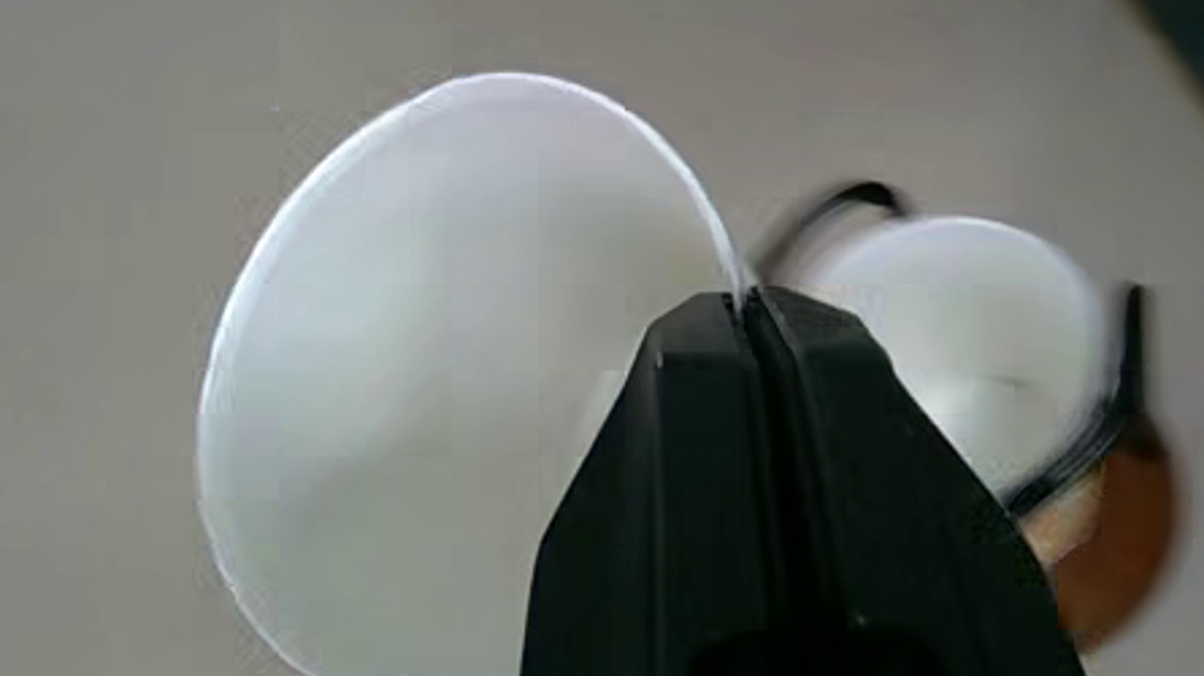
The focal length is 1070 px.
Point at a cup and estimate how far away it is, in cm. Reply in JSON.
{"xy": [436, 320], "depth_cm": 14.3}
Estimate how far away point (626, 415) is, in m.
0.08
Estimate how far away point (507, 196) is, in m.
0.13
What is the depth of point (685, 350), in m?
0.08
